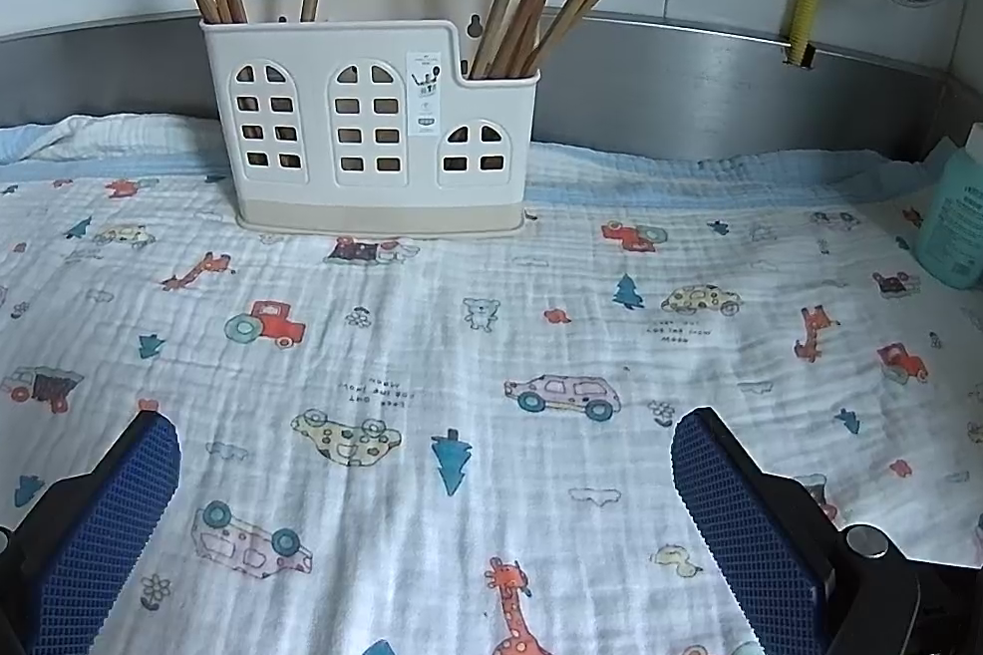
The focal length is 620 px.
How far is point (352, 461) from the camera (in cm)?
25.5
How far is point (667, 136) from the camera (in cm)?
47.3
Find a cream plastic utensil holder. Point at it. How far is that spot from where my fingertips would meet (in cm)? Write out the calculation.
Where the fingertips would meet: at (425, 412), depth ~ 12.9 cm
Cream plastic utensil holder: at (353, 116), depth ~ 34.4 cm
Ahead = object depth - fingertip depth = 34.4 - 12.9 = 21.5 cm
Right of the fingertips ~ -3.9 cm
Down from the fingertips ~ -10.9 cm
Total distance = sqrt(ahead**2 + right**2 + down**2) = sqrt(21.5**2 + (-3.9)**2 + (-10.9)**2) = 24.4 cm
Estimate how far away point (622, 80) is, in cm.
45.1
